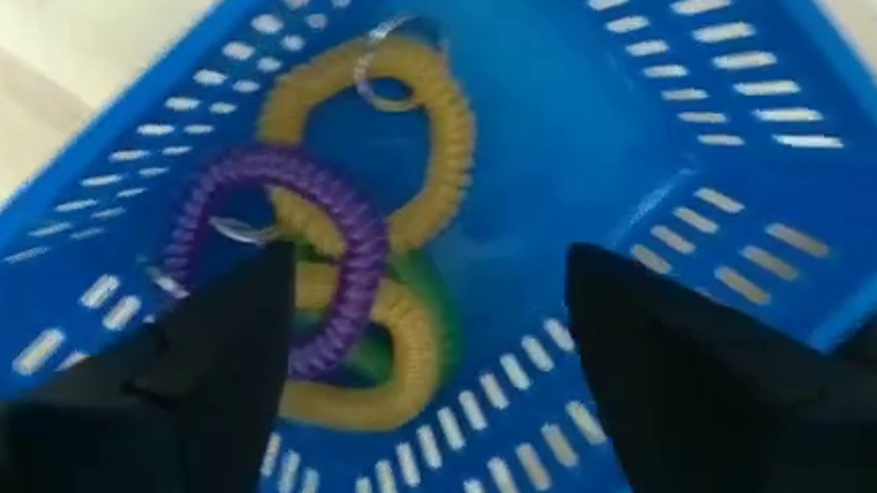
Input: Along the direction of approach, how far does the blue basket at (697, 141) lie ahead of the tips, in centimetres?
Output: 5.5 cm
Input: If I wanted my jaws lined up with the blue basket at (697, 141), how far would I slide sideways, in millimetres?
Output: right: 69 mm
